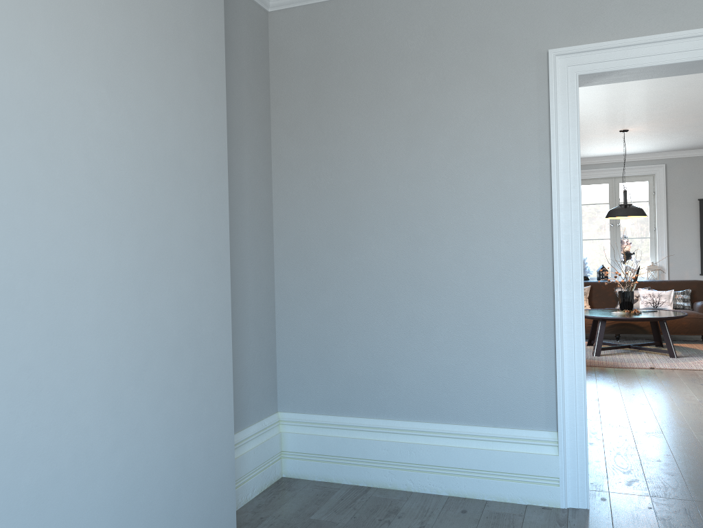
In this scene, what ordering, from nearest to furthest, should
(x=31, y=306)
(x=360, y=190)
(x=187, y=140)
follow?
(x=31, y=306) → (x=187, y=140) → (x=360, y=190)

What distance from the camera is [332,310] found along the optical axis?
3376 millimetres

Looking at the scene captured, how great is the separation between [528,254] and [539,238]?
0.31 feet

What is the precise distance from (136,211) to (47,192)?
0.36m

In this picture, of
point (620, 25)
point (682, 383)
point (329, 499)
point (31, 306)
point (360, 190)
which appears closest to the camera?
point (31, 306)

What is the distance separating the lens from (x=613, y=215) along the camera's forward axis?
7411 millimetres

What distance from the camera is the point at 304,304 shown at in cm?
344

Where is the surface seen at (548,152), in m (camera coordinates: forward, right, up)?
(2.97, 0.96, 0.52)

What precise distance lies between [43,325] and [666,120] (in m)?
7.20

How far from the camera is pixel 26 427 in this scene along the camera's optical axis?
1602 millimetres

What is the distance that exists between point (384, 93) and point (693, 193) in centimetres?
765

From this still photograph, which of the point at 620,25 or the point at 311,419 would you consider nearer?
the point at 620,25

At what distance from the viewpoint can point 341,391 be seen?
3.36m

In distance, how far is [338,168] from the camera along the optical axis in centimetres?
336

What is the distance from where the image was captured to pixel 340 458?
3321 mm

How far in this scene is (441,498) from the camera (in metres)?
3.07

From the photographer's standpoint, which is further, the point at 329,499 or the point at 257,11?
the point at 257,11

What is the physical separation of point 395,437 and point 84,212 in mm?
2059

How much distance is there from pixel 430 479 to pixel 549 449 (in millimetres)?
621

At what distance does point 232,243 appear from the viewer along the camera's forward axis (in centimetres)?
309

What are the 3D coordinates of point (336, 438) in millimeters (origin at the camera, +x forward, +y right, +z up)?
(3325, -81, -972)

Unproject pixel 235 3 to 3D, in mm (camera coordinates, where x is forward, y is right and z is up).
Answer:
(3169, -606, 1336)

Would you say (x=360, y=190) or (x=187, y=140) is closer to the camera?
(x=187, y=140)
